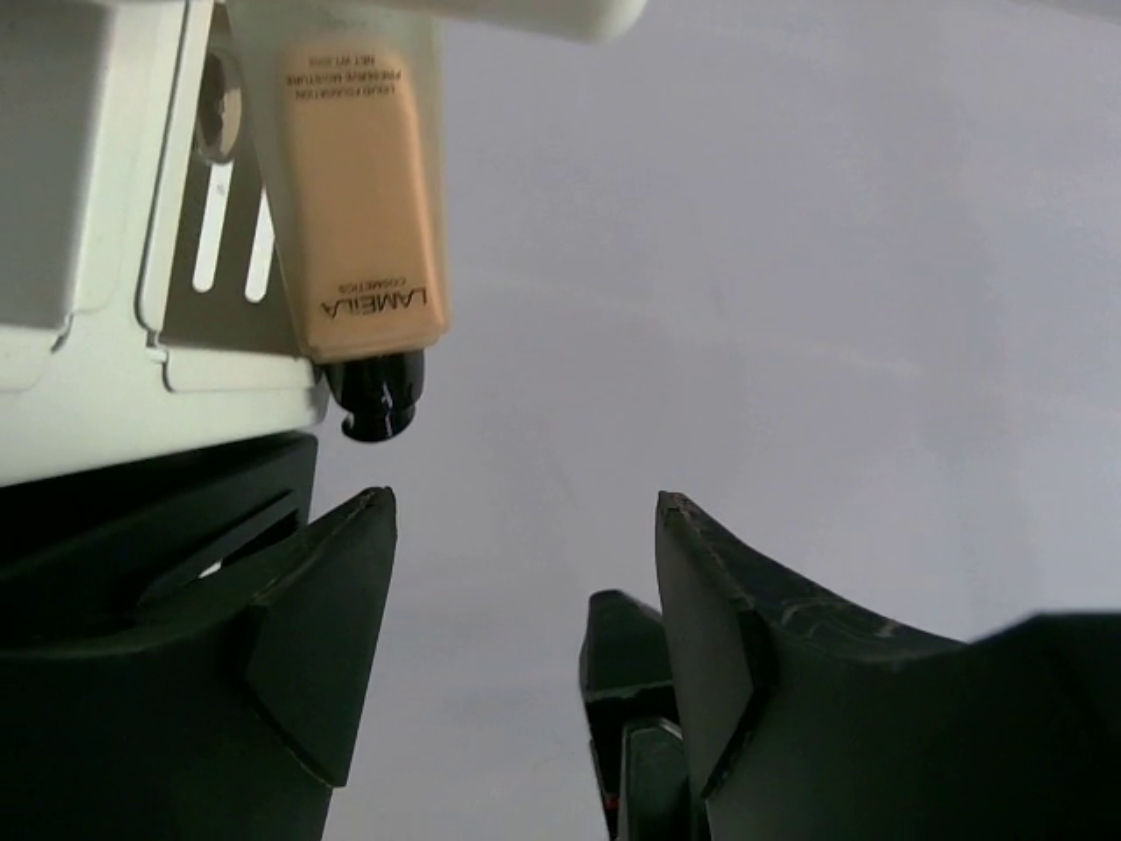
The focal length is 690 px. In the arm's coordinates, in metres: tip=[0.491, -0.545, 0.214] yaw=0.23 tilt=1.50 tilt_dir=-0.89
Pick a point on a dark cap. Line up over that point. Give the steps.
Dark cap: at (379, 389)
Spot straight below the gripper: (273, 466)
Error right in the image ~ 0.014 m
Error up in the image ~ -0.018 m, after correcting for the viewing angle (in raw pixels, the point is above the landing spot)
Image right, in the arm's axes = (cos(yaw), sin(yaw)) = (cos(0.23), sin(0.23)) = (0.974, 0.228)
Image up, in the arm's axes = (-sin(yaw), cos(yaw)) = (-0.228, 0.974)
Move = error right * image right + error up * image up = 0.014 * (0.974, 0.228) + (-0.018) * (-0.228, 0.974) = (0.018, -0.014) m
New position = tip + move = (0.491, -0.545) + (0.018, -0.014) = (0.509, -0.559) m
Length of the move = sqrt(0.018**2 + (-0.014)**2) = 0.023 m
Already lined up (within 0.02 m)? 0.023 >= 0.02, so no
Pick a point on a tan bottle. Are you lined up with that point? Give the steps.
Tan bottle: at (340, 77)
Spot straight below the gripper: (273, 466)
Error right in the image ~ 0.077 m
Error up in the image ~ -0.001 m
Image right, in the arm's axes = (cos(yaw), sin(yaw)) = (cos(0.23), sin(0.23)) = (0.974, 0.228)
Image up, in the arm's axes = (-sin(yaw), cos(yaw)) = (-0.228, 0.974)
Move = error right * image right + error up * image up = 0.077 * (0.974, 0.228) + (-0.001) * (-0.228, 0.974) = (0.075, 0.017) m
New position = tip + move = (0.491, -0.545) + (0.075, 0.017) = (0.566, -0.528) m
Length of the move = sqrt(0.075**2 + 0.017**2) = 0.077 m
Lined up (within 0.02 m)? 0.077 >= 0.02, so no
